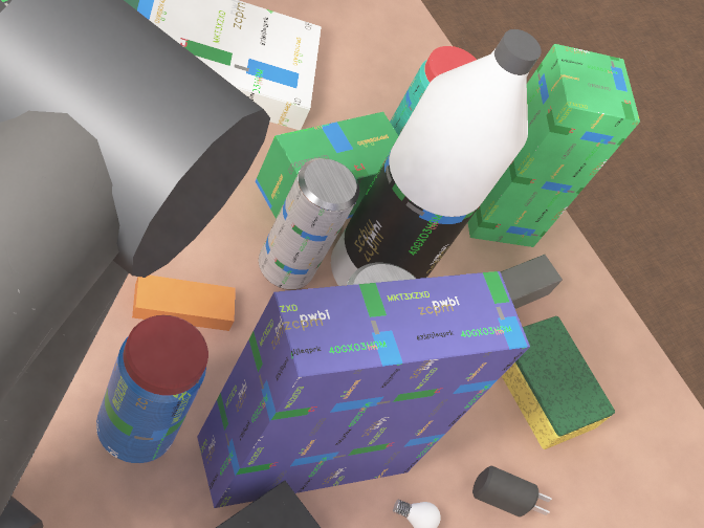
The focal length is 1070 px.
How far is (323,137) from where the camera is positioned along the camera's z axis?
980mm

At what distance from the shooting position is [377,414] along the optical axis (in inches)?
29.69

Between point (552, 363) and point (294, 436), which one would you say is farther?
point (552, 363)

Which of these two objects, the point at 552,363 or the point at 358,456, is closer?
the point at 358,456

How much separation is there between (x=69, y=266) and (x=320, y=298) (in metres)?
0.28

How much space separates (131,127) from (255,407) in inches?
13.23

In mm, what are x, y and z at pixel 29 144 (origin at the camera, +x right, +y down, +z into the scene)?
(-126, -47, 423)

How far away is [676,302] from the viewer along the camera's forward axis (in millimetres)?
2451

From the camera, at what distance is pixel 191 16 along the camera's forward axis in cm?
106.1

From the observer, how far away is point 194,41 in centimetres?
104.4

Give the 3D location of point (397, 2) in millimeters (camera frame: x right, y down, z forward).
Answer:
(53, -301, 1229)

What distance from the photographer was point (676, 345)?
2379 mm

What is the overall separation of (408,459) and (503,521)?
0.364 feet

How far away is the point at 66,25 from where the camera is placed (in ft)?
1.44

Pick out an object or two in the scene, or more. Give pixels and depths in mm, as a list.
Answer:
- box (355,381): 687 mm
- bottle (442,163): 819 mm
- book (249,50): 1062 mm
- can (308,222): 879 mm

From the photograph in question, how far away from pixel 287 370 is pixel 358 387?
0.06 meters

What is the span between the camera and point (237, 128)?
448mm

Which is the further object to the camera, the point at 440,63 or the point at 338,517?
the point at 440,63
